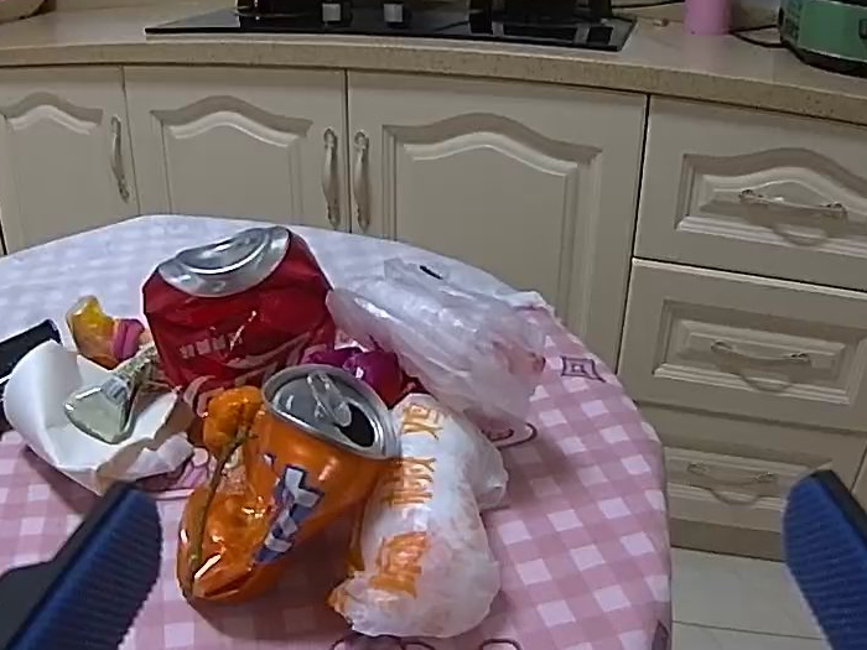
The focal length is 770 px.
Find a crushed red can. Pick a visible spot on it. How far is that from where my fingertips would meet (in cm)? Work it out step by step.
Where the fingertips would meet: at (468, 468), depth: about 13.1 cm
Crushed red can: at (232, 310), depth: about 36.3 cm
Ahead = object depth - fingertip depth = 36.3 - 13.1 = 23.2 cm
Right of the fingertips: about -11.6 cm
Down from the fingertips: about -1.5 cm
Straight-line distance = sqrt(ahead^2 + right^2 + down^2) = sqrt(23.2^2 + (-11.6)^2 + (-1.5)^2) = 26.0 cm
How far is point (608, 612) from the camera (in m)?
0.28
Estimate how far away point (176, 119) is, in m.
1.12
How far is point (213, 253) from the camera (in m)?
0.36
